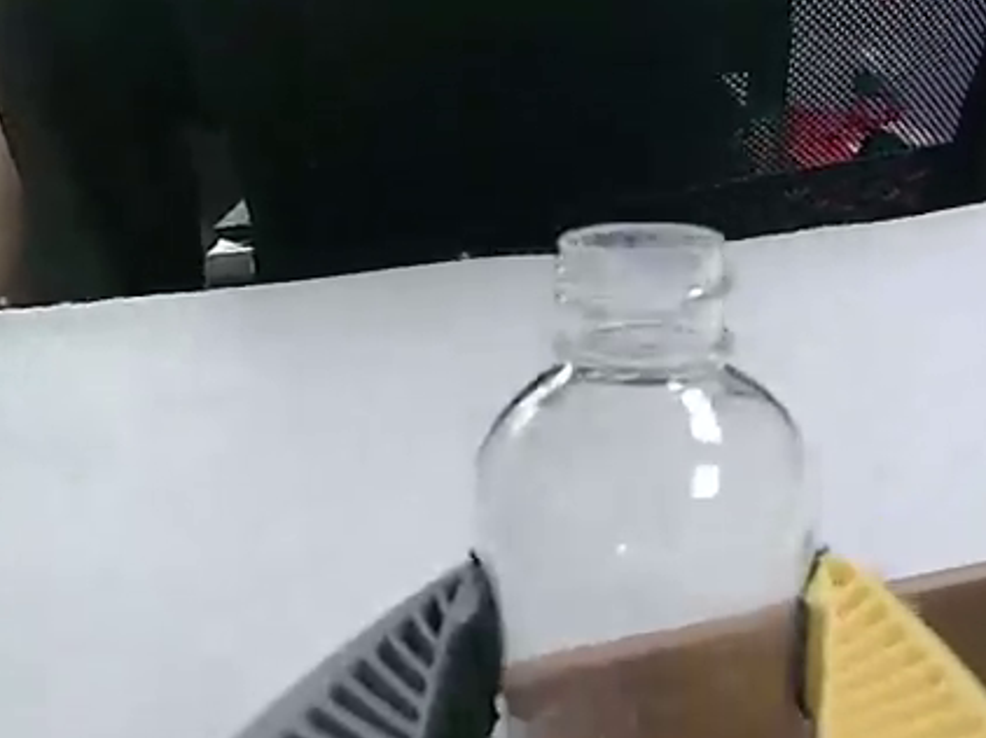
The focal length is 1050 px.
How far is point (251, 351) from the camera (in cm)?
34.5
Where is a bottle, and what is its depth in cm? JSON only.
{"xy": [641, 475], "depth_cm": 11.3}
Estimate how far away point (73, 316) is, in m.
0.367
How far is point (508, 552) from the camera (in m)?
0.117
